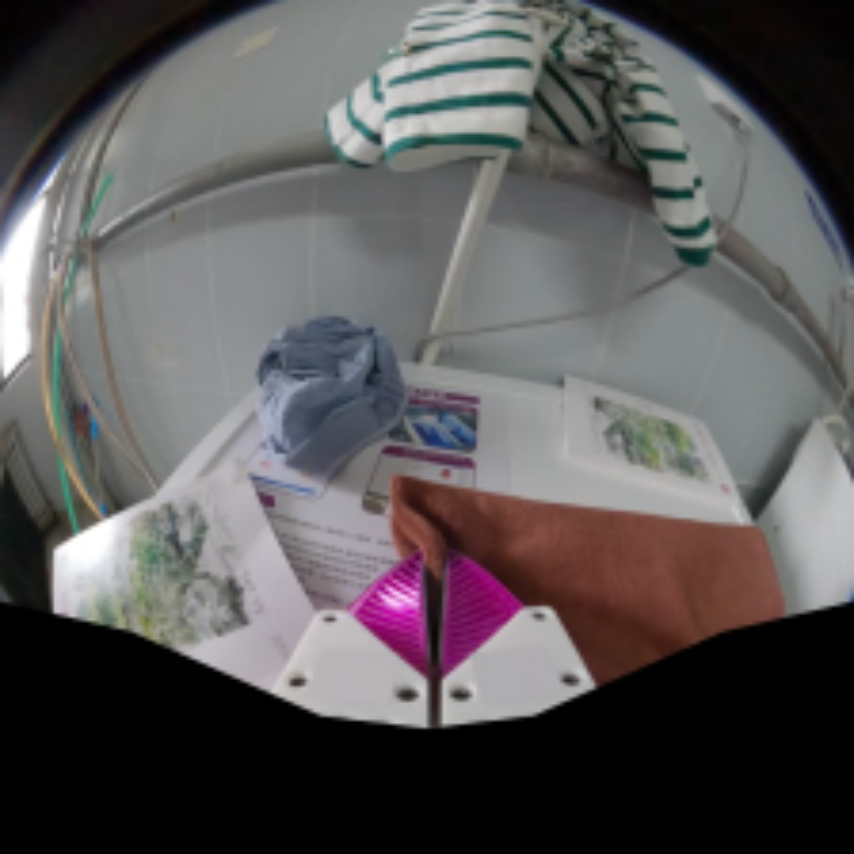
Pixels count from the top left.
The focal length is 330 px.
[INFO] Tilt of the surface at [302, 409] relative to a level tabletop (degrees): 47 degrees
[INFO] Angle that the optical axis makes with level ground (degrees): 35 degrees
